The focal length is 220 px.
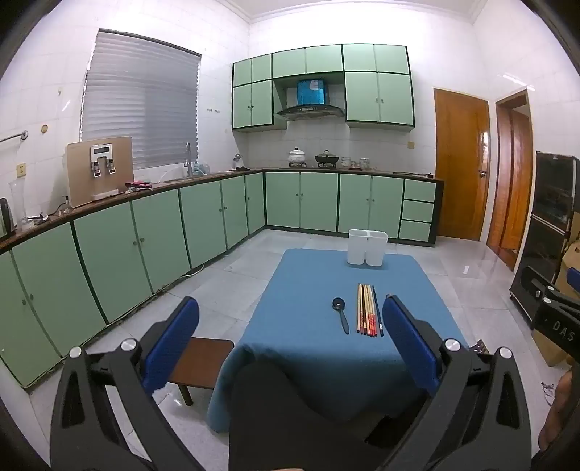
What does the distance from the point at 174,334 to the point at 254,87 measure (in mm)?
3166

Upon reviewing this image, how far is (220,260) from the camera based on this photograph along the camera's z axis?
2069 millimetres

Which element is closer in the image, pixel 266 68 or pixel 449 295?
pixel 449 295

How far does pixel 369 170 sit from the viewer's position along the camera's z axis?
238.7 centimetres

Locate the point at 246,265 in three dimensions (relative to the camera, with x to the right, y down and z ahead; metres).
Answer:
(-0.403, 0.249, 1.973)

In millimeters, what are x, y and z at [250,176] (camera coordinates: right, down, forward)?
(-466, -698, 2434)

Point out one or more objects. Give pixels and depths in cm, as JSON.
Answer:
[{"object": "blue cloth", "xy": [308, 290], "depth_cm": 69.6}, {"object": "low wooden stool", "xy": [201, 366], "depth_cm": 66.4}, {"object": "black spoon", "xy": [339, 307], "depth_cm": 59.4}, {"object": "white two-compartment holder", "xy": [367, 247], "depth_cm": 82.0}]

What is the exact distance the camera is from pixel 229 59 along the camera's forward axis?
2331 mm

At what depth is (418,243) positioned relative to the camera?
2292 millimetres

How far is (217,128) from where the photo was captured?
98.75 inches

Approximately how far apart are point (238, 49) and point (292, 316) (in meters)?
3.689

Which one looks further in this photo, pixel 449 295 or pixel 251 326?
pixel 449 295

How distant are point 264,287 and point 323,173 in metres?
1.485

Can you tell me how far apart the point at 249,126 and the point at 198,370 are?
2.849 metres

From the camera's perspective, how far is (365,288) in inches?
26.86

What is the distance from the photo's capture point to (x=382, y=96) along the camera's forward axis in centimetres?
198.0

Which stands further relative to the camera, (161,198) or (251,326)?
(161,198)

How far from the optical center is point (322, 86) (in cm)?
230.6
